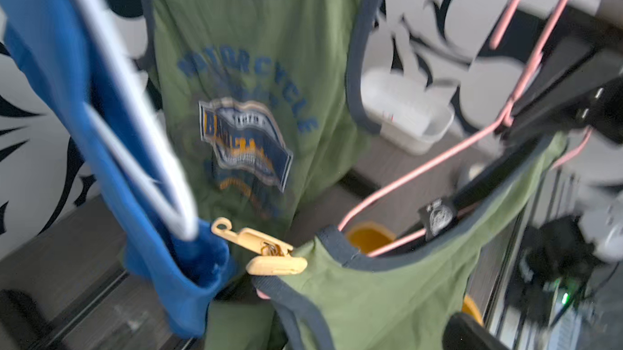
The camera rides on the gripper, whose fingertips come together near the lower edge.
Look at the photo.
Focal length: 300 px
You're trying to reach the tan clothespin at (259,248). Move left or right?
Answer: Left, I think.
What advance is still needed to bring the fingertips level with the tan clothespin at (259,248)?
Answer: I'd say 116 millimetres.
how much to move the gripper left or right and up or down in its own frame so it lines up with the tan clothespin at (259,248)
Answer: You'd move 26 millimetres left and 73 millimetres down.
